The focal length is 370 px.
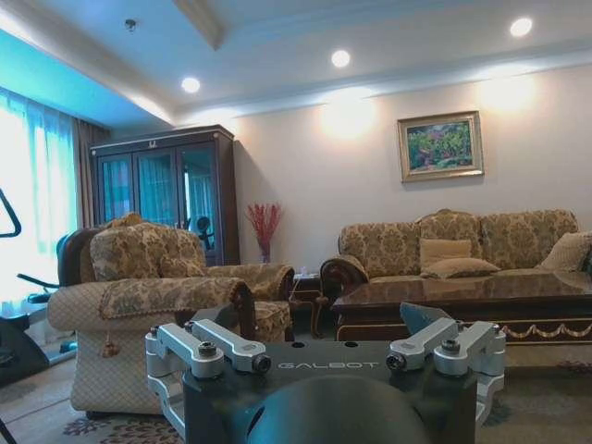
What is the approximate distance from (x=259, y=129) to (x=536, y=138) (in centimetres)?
280.9

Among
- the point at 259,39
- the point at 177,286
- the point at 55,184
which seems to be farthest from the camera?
the point at 55,184

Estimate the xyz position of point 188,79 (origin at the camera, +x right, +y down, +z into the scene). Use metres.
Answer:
(-1.099, -1.488, 3.645)

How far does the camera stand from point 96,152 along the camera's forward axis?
401.2cm

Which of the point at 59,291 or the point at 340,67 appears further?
the point at 340,67

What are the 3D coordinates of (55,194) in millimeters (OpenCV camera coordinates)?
(-2552, -341, 3802)

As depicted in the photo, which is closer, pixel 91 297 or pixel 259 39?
pixel 91 297

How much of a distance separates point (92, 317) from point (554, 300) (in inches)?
77.97

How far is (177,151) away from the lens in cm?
381.2

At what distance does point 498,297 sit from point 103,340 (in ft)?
5.975

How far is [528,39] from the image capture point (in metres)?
3.335

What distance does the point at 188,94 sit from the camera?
397.9cm

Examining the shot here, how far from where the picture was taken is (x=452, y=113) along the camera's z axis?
3.632 m

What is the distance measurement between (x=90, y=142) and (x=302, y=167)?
245.9 cm

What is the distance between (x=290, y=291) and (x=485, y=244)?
188.9cm

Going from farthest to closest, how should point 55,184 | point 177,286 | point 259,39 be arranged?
1. point 55,184
2. point 259,39
3. point 177,286

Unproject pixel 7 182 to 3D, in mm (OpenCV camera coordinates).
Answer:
(-2648, -406, 3300)

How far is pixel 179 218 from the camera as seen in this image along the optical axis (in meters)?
3.774

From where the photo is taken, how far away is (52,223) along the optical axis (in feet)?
12.298

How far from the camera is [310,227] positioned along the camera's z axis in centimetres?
390.5

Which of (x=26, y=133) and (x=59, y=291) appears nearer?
(x=59, y=291)

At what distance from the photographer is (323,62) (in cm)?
351.5

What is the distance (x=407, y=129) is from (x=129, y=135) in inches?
128.83
